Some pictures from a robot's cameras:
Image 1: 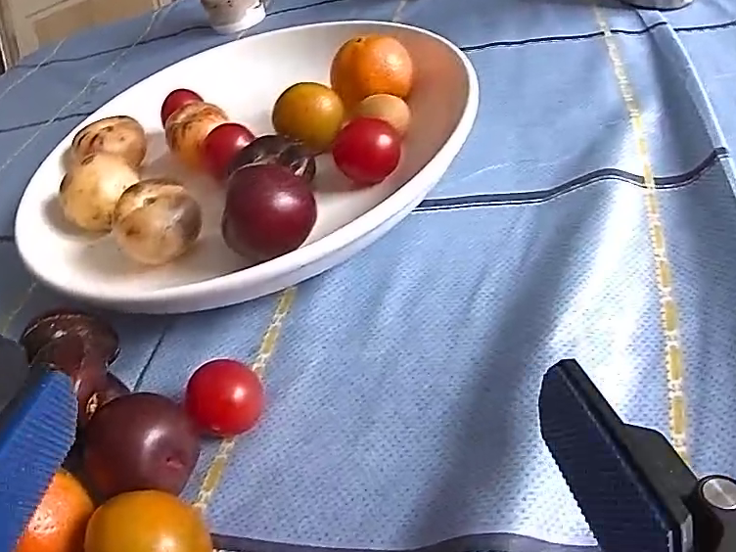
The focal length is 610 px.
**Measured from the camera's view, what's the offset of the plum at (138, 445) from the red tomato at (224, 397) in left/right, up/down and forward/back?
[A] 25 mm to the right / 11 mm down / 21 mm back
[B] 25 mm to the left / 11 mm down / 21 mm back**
B

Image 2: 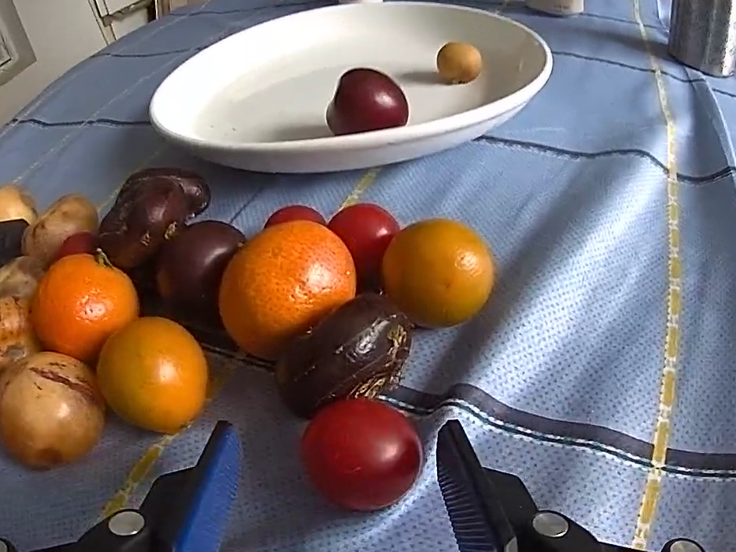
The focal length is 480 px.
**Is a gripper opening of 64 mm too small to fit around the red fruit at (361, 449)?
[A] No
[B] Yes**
A

